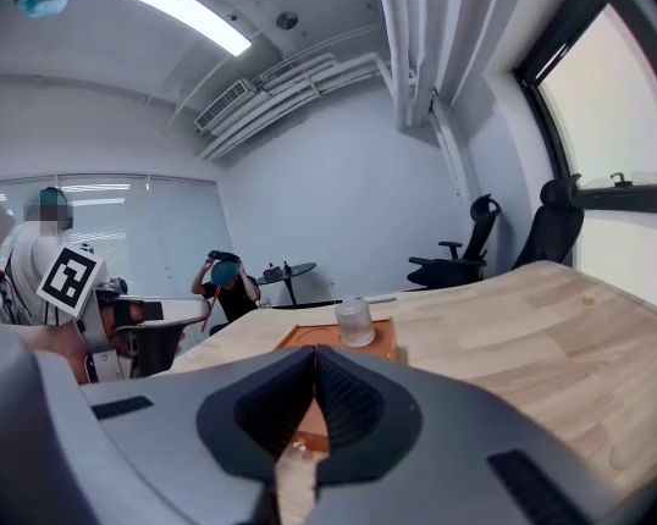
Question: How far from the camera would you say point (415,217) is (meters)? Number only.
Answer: 1.93

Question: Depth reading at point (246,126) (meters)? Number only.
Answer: 1.92

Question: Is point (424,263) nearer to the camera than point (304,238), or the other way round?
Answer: point (424,263)

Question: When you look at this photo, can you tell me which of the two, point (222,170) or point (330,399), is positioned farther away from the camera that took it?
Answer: point (222,170)

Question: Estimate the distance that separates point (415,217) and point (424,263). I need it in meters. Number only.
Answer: 0.78

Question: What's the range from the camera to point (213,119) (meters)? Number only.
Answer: 1.62

